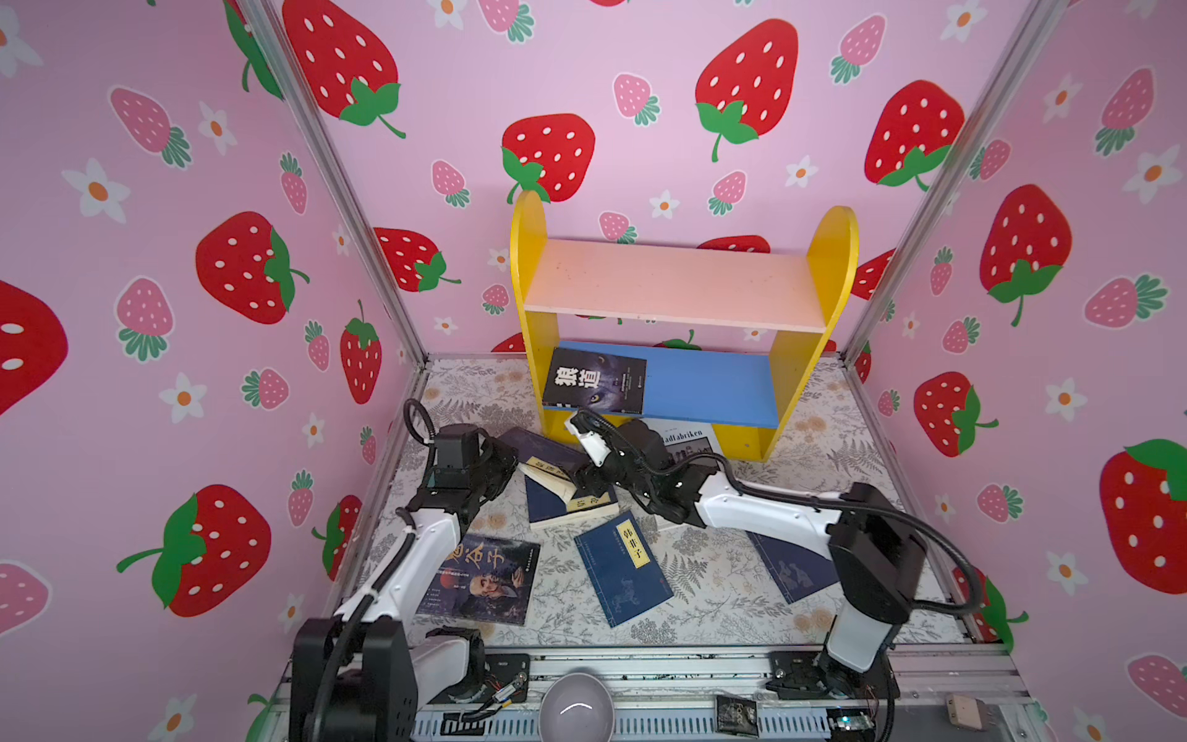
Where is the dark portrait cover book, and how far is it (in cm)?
(490, 579), 84.9 cm
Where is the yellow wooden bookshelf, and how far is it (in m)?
(552, 279), 0.793 m
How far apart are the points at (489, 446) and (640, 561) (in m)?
0.364
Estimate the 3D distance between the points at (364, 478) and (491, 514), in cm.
31.8
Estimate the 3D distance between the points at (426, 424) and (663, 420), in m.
0.463
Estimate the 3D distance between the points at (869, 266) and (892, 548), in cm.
81.8
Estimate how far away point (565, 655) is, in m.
0.788
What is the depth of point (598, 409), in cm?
93.1
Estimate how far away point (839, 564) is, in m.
0.473
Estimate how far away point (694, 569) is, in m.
0.873
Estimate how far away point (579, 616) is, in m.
0.820
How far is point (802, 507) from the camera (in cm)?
51.5
